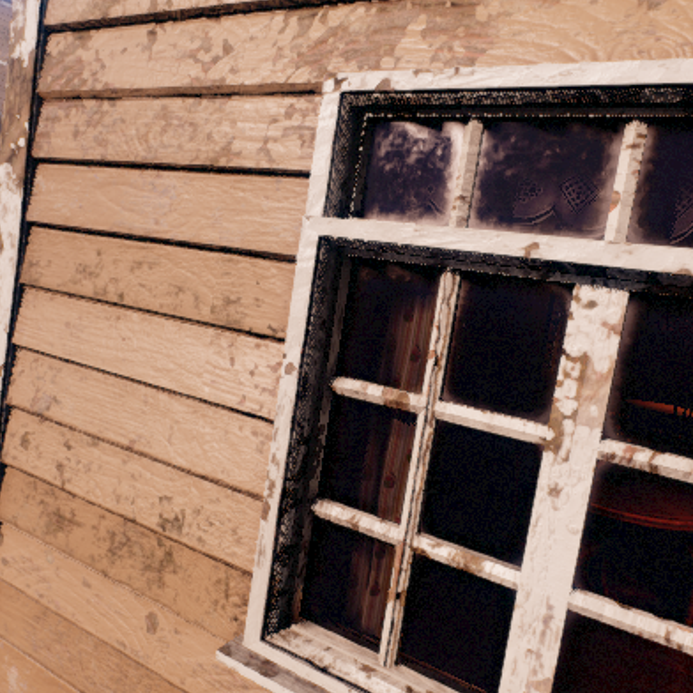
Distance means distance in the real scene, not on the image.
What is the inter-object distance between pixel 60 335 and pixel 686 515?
3637 mm

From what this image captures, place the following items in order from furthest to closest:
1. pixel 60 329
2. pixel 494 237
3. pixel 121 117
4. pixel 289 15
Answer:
pixel 60 329 > pixel 121 117 > pixel 289 15 > pixel 494 237

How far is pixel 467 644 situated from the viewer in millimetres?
3164

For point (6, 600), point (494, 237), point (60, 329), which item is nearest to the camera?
point (494, 237)

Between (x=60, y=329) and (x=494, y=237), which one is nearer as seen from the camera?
(x=494, y=237)

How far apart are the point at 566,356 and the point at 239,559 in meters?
1.02

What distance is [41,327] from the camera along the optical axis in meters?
2.00

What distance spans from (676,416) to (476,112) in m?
8.14

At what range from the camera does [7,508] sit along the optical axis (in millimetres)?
2108

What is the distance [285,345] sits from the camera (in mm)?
1434

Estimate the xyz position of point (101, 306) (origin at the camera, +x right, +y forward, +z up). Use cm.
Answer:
(-77, 187, 13)

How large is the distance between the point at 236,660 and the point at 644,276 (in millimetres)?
1321

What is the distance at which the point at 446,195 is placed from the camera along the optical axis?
1438mm

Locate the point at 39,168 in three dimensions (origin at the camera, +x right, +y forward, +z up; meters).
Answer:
(-1.04, 2.02, 0.60)

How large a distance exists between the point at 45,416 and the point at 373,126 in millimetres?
1449

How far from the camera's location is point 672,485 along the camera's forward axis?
4.14 m

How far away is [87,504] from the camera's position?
75.1 inches

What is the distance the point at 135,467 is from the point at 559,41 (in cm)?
161

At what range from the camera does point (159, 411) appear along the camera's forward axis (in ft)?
5.67

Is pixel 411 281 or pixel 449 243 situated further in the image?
pixel 411 281

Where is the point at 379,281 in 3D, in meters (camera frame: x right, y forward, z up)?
(0.09, 1.53, 0.17)

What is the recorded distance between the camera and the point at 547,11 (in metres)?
1.15
